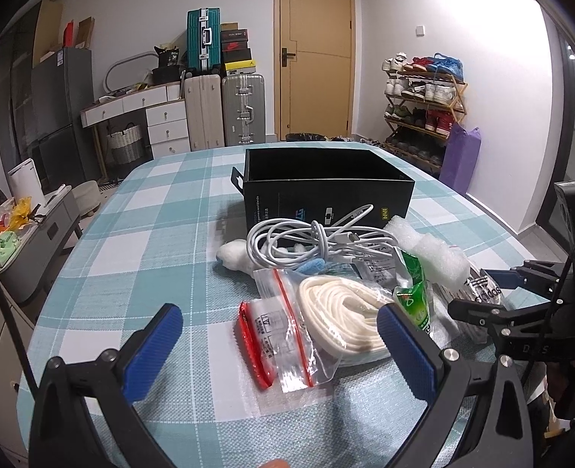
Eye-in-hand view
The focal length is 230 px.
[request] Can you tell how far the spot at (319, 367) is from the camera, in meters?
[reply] It's roughly 0.106 m from the lens.
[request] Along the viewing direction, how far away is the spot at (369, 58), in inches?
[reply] About 74.4 in from the camera.
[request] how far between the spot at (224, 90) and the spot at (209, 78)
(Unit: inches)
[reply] ~6.6 in
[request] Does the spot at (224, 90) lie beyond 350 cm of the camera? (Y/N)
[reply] N.
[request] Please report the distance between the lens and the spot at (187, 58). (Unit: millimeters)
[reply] It's 1342 mm away.
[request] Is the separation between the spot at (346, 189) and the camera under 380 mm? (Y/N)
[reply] Y.
